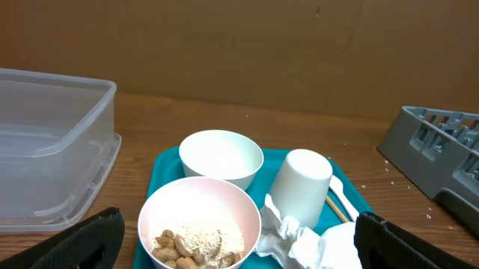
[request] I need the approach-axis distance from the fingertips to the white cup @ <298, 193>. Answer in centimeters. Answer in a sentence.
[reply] The forward offset of the white cup @ <298, 193> from the gripper's fingertips along the tool axis is 15.1 centimeters.
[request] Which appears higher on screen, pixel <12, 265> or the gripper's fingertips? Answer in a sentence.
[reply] The gripper's fingertips are higher in the picture.
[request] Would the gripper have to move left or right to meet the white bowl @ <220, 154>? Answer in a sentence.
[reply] To center on the white bowl @ <220, 154>, the arm must translate left.
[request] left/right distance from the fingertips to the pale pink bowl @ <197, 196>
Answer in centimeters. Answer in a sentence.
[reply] With respect to the gripper tips, the lateral displacement of the pale pink bowl @ <197, 196> is 5.0 centimeters to the left.
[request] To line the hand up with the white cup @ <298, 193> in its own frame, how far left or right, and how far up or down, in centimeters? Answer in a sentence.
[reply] Aligning the claw with the white cup @ <298, 193> in the gripper's frame takes 6.7 centimeters to the right and 11.0 centimeters down.
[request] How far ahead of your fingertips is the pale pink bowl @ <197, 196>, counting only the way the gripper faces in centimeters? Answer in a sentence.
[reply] Looking down the gripper's axis, the fingertips are behind the pale pink bowl @ <197, 196> by 15.3 centimeters.
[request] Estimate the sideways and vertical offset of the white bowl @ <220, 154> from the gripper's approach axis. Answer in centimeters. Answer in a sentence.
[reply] The in-plane displacement from the gripper axis to the white bowl @ <220, 154> amounts to 3.1 centimeters to the left and 12.5 centimeters down.
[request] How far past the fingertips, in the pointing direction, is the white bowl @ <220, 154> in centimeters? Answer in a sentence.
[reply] Only counting the approach direction, the white bowl @ <220, 154> is forward of the fingertip plane by 26.3 centimeters.
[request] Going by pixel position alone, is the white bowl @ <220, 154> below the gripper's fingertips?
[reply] No.
